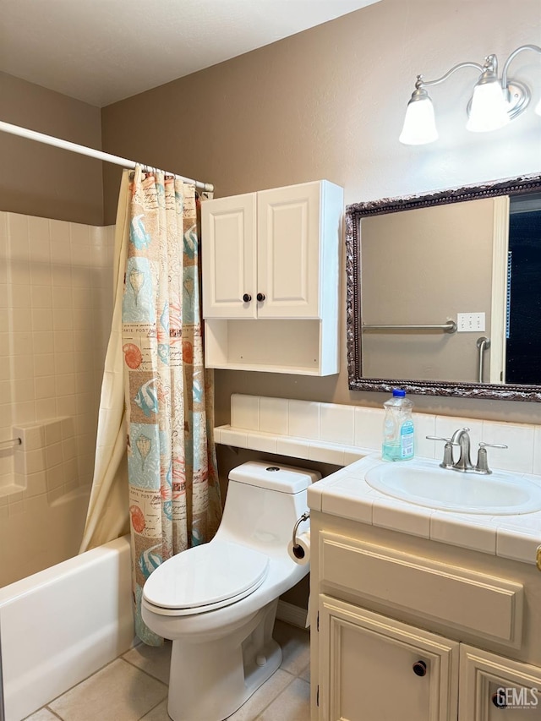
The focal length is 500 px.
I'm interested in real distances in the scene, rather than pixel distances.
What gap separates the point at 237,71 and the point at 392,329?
1.33 meters

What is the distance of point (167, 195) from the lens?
202 cm

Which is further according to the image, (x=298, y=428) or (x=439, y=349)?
(x=298, y=428)

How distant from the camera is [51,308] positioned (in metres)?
2.54

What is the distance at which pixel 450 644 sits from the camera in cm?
122

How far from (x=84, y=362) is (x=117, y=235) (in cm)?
96

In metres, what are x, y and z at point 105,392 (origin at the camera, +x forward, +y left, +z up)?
(1.99, 0.65, -0.13)

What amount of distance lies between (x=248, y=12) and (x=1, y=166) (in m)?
1.32

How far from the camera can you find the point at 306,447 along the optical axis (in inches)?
78.0

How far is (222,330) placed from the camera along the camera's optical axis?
223cm

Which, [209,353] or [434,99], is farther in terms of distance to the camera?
[209,353]

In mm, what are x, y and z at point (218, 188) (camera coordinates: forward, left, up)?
(2275, 235, 780)

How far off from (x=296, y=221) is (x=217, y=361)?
703mm

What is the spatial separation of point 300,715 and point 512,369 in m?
1.33

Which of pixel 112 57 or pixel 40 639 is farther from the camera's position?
pixel 112 57

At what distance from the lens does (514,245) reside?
156cm

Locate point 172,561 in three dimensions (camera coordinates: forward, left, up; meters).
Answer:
(1.73, 0.34, -0.69)

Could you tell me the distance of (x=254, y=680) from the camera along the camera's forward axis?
1799 millimetres

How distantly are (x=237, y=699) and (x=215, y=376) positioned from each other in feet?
4.16

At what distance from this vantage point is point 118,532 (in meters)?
2.10

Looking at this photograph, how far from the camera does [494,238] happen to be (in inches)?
63.0
